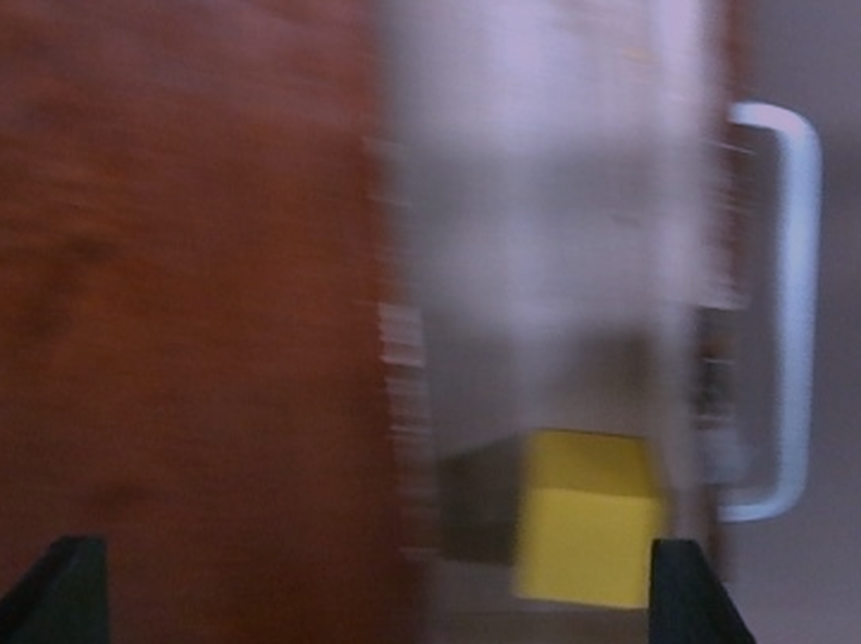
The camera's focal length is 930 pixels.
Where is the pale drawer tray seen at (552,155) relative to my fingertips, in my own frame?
5.2cm to the right / 6.6cm up / 18.5cm forward
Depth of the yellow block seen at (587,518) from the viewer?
33.6cm
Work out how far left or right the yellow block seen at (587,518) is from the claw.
6.4cm to the right
